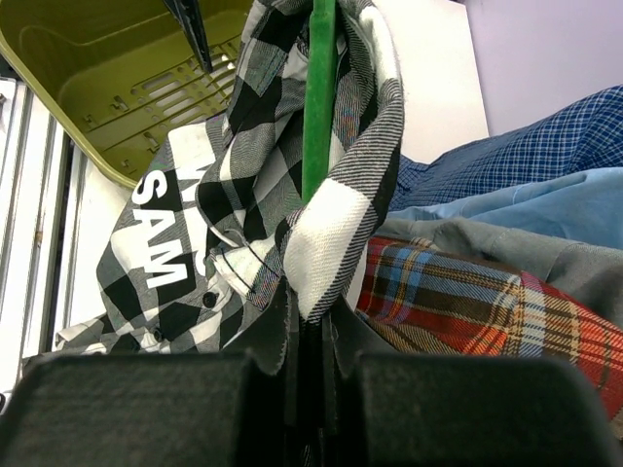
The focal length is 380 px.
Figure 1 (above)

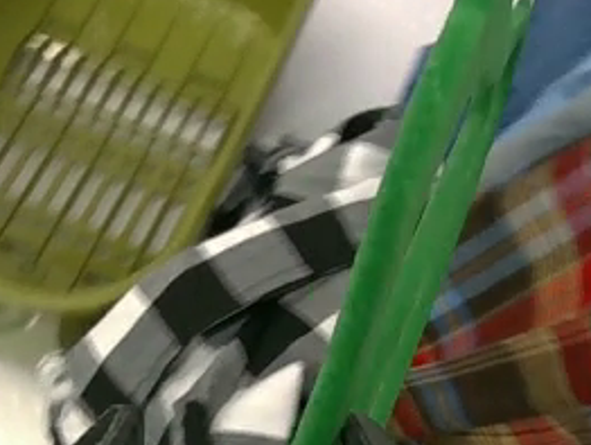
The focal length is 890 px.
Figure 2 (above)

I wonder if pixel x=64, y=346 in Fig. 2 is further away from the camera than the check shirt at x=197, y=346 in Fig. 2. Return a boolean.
true
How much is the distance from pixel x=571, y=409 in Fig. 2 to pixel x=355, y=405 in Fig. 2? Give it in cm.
Roughly 18.8 centimeters.
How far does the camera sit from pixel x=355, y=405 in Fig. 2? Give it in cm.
It's 13.5 centimeters away.
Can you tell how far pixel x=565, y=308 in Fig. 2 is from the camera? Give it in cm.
30.7 centimeters.
